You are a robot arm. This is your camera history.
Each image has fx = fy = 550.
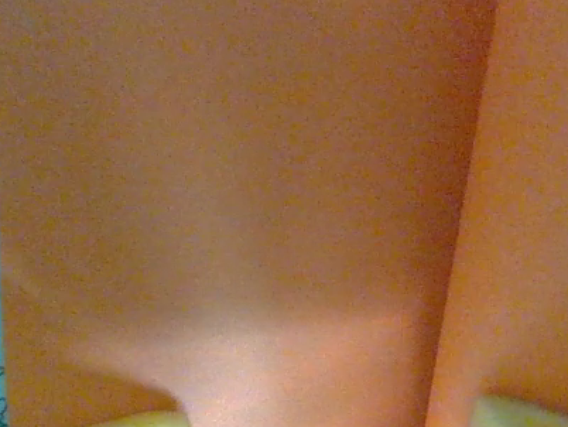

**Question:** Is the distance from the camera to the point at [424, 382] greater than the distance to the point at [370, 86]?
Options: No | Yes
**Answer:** Yes

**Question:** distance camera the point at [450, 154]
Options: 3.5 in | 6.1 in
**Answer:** 3.5 in

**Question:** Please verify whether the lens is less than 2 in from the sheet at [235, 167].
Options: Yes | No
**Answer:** No

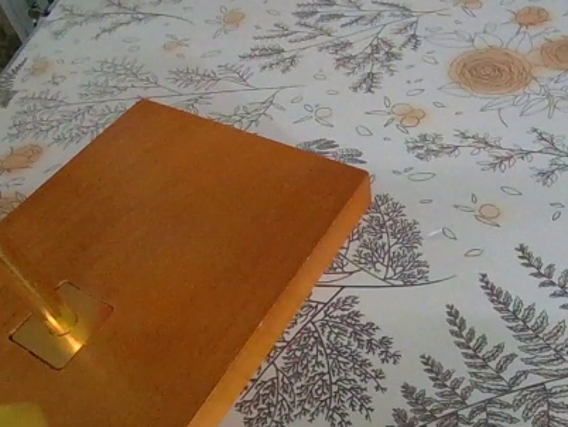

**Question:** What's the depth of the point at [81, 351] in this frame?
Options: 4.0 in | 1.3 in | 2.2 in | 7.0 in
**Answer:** 7.0 in

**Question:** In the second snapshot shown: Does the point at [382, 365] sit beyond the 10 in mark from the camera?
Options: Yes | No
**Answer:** No

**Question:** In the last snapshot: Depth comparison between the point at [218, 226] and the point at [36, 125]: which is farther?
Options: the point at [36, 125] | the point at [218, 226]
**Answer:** the point at [36, 125]

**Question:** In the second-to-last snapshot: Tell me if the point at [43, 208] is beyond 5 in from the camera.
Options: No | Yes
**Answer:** No

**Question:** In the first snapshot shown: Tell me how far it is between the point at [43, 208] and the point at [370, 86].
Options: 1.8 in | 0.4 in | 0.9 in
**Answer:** 1.8 in

